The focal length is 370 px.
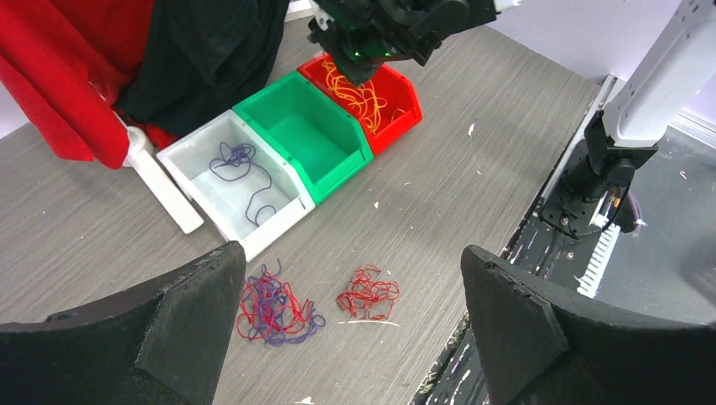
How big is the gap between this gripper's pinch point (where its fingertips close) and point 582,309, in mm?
87

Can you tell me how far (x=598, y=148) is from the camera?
0.496 m

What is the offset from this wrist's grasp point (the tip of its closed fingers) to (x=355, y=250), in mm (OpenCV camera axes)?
(0, 47, 373)

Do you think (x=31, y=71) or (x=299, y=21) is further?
(x=299, y=21)

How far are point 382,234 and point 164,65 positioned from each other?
0.352 meters

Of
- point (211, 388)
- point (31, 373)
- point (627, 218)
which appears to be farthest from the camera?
point (627, 218)

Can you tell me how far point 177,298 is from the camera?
0.307ft

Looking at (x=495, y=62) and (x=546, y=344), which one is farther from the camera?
(x=495, y=62)

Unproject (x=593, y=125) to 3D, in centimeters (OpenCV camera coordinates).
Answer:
(33.3, -11.3, 51.2)

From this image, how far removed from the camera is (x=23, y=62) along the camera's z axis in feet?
1.077

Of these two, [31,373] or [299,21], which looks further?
[299,21]

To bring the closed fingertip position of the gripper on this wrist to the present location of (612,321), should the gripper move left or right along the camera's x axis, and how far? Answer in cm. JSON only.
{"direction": "right", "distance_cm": 5.1}

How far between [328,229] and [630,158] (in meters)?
0.418

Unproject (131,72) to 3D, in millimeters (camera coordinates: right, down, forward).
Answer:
(-318, -187, 508)

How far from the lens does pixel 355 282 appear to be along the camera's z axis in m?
0.500

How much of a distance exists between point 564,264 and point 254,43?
511 mm

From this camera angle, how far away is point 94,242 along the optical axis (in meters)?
0.494

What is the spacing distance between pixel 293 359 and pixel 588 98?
2.352ft

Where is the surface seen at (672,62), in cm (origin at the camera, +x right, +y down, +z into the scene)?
(32.3, -14.6, 37.1)

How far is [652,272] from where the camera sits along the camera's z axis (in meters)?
0.543

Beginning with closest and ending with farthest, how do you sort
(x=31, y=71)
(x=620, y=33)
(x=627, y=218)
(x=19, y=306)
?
1. (x=31, y=71)
2. (x=19, y=306)
3. (x=627, y=218)
4. (x=620, y=33)

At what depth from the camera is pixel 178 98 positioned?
51.7cm

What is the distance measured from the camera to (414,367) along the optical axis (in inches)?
18.00

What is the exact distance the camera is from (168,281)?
0.326 feet

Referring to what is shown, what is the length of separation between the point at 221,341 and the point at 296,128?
52.0 centimetres

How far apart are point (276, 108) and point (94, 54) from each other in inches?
9.51

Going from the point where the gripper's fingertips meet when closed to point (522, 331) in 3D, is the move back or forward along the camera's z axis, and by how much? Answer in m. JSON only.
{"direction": "back", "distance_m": 0.056}
